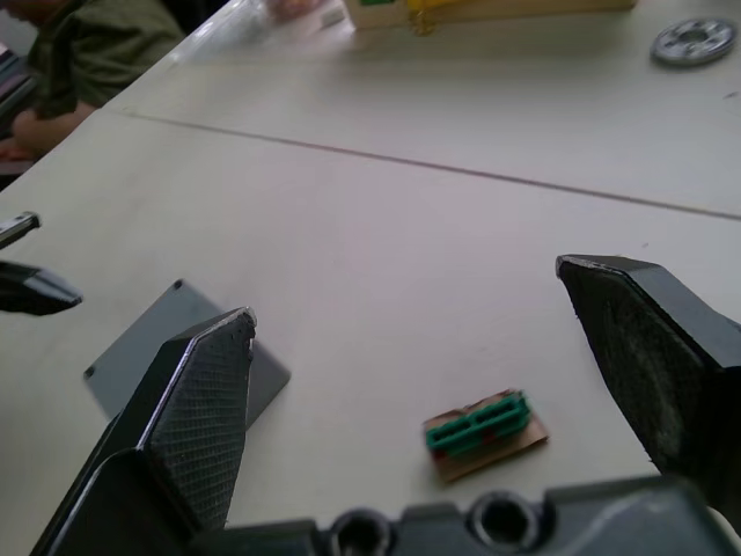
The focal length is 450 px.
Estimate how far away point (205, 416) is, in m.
0.073
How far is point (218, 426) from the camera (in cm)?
7.6
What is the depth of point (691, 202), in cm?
24.5
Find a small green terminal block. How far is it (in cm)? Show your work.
Position in the image: (505, 417)
Opposite edges: (430, 450), (528, 407)
Apparent span = sqrt((528 - 430)^2 + (450 - 407)^2) = 107 px
Actual span: about 4.4 cm
Distance = focal length * actual span / apparent span = 450 * 4.4 / 107 = 18.5 cm
